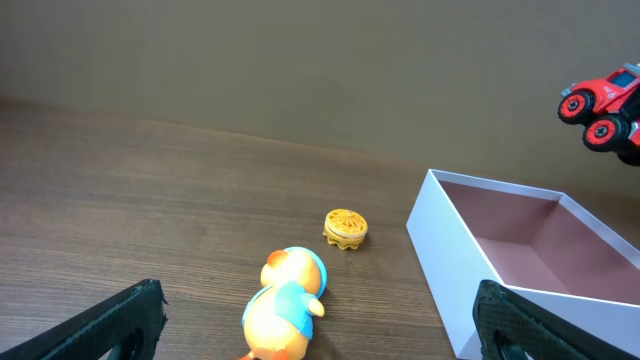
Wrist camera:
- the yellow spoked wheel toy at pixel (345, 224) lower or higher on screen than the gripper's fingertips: higher
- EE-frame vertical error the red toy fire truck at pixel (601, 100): up by 12mm
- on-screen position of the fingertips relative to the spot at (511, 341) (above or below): above
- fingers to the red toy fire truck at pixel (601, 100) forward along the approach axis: 209mm
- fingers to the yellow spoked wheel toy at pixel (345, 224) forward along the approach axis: 252mm
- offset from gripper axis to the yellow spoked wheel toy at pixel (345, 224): right by 30mm / down by 143mm
